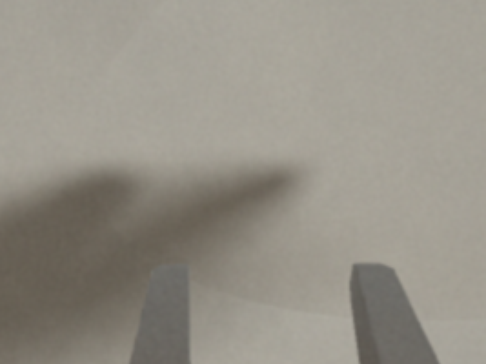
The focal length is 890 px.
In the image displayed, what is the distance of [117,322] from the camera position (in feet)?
0.550

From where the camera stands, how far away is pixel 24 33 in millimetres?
92

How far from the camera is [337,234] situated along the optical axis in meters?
0.150

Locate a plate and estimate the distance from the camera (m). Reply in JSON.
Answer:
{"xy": [241, 15], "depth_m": 0.099}

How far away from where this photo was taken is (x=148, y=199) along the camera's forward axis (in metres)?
0.137
